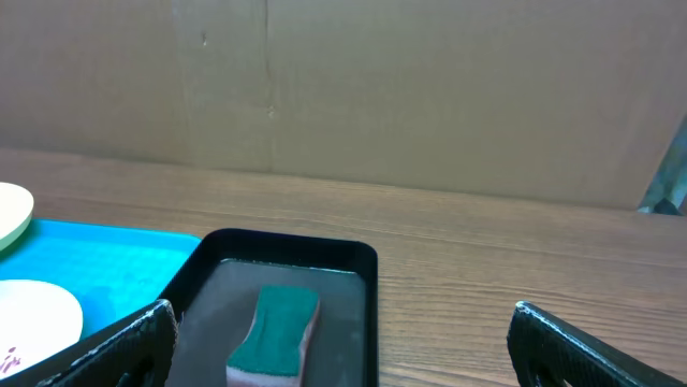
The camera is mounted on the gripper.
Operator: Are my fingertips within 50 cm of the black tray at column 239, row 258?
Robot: yep
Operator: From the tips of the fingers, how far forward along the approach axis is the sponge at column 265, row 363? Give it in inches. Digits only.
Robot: 4.1
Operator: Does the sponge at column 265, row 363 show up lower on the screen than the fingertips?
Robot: yep
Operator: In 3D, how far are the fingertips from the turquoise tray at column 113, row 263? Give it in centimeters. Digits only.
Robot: 38.3
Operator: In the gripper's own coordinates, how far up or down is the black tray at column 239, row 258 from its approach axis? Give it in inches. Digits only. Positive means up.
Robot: -6.4
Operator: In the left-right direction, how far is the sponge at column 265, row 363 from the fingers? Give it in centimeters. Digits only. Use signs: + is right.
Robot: -5.5
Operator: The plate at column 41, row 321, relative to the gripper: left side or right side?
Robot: left
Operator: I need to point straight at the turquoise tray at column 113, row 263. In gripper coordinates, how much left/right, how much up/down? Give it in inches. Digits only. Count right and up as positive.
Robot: (-9.9, -6.2)
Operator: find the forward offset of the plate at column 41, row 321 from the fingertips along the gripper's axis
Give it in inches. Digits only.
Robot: 6.0
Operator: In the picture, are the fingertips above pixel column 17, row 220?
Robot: nope
